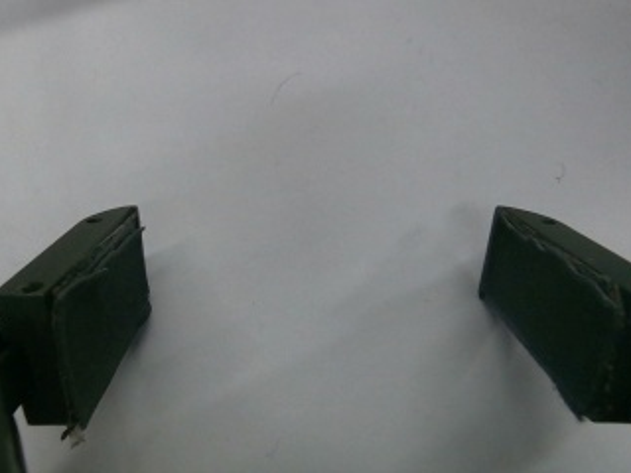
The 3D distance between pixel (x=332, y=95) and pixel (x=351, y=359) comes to 7.9 cm.
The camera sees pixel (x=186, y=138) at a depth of 12.1 cm.
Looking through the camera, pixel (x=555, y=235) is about 8.0 cm away.
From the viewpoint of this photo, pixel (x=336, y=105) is 13.0 cm away.
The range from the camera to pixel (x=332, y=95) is 13.2 cm.
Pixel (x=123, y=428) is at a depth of 8.8 cm.
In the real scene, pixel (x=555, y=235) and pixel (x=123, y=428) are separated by 9.4 cm, point to point.
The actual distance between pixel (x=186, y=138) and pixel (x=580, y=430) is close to 12.1 cm.
